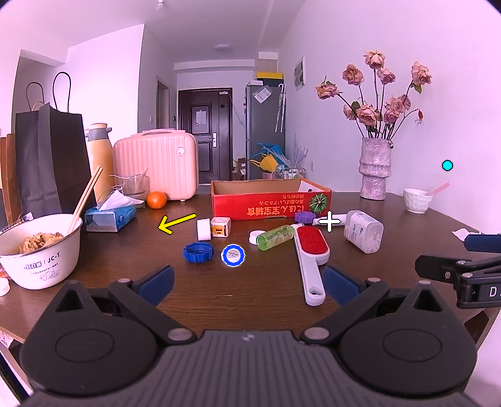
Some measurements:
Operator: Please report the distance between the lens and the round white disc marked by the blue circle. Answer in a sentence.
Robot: The range from the camera to the round white disc marked by the blue circle is 40.1 cm.
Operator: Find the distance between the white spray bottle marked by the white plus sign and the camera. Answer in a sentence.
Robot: Relative to the camera, the white spray bottle marked by the white plus sign sits at a depth of 54.8 cm.
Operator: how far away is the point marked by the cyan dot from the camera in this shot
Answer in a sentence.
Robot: From the lens, the point marked by the cyan dot is about 60.3 cm away.
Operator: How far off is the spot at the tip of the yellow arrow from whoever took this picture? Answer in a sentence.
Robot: The camera's distance to the spot at the tip of the yellow arrow comes out to 55.9 cm.
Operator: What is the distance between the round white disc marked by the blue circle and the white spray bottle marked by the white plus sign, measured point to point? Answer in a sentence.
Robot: The white spray bottle marked by the white plus sign lies at a distance from the round white disc marked by the blue circle of about 27.2 cm.
